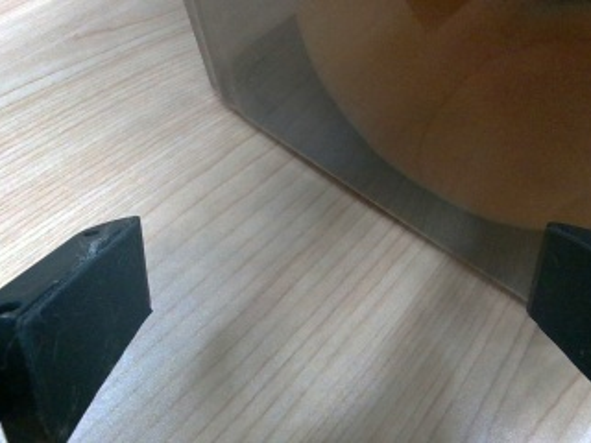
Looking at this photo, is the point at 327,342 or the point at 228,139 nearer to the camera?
the point at 327,342

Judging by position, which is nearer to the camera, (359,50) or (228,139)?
(359,50)

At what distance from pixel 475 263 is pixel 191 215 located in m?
0.10

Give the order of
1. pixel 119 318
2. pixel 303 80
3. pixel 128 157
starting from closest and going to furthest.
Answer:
pixel 119 318
pixel 303 80
pixel 128 157

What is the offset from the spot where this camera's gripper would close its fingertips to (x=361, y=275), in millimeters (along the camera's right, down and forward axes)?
(10, 10, 19)

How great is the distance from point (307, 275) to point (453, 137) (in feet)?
0.21

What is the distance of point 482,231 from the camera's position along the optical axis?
4.09 inches

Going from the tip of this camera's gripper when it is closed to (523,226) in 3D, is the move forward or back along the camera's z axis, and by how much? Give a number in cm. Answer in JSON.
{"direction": "back", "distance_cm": 2.1}

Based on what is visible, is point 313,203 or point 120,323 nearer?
point 120,323

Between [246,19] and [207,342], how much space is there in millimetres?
91

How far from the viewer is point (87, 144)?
0.15 m

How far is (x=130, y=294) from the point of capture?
0.08 metres

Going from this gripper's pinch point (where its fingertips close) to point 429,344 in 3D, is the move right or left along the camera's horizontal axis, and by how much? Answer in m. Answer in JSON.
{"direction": "right", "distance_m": 0.030}

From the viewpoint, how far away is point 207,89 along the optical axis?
17.0 cm

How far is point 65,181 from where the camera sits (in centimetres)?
14.6

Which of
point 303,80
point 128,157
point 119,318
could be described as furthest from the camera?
point 128,157

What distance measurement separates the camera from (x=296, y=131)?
137mm

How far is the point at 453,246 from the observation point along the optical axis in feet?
0.43

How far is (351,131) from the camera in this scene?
0.352 ft

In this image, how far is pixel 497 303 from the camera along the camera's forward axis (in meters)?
0.13

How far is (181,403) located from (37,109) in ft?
0.43

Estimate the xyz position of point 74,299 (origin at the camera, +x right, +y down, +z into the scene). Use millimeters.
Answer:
(-36, 13, 66)

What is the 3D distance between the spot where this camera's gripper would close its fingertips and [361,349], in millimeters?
33

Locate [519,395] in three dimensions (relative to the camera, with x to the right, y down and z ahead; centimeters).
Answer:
(6.6, 5.1, 11.6)

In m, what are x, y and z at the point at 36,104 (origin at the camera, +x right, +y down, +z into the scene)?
(-0.105, -0.048, 0.163)

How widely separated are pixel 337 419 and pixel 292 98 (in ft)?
0.30

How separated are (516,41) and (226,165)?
0.350ft
